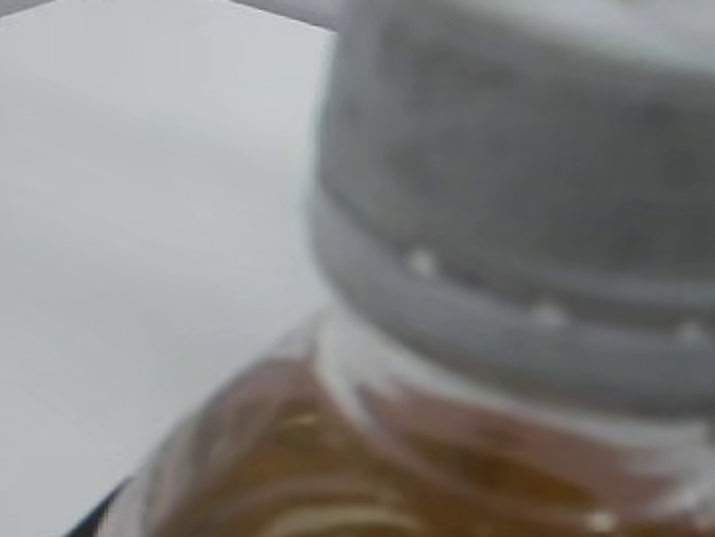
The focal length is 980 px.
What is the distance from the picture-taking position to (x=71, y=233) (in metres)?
0.397

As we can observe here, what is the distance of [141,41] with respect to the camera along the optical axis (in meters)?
0.601

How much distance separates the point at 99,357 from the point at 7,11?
1.586 ft

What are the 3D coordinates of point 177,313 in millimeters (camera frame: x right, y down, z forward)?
(-65, 16, 358)

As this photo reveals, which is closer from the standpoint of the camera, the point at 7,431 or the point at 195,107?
the point at 7,431

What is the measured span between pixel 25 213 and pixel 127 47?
0.211 meters

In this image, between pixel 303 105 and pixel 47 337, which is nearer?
pixel 47 337

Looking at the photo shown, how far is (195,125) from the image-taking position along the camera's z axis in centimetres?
50.5

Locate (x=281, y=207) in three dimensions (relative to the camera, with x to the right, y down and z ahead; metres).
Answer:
(-0.034, -0.027, 0.441)

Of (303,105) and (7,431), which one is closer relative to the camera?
(7,431)

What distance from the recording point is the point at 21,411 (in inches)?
11.91

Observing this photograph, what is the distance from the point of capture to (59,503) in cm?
27.2

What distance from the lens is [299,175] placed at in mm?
471

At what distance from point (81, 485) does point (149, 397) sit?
4.4 centimetres

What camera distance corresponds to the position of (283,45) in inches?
24.79

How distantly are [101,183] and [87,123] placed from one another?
0.067m

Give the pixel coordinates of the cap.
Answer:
[613, 141]

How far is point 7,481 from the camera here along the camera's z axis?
27.6 cm
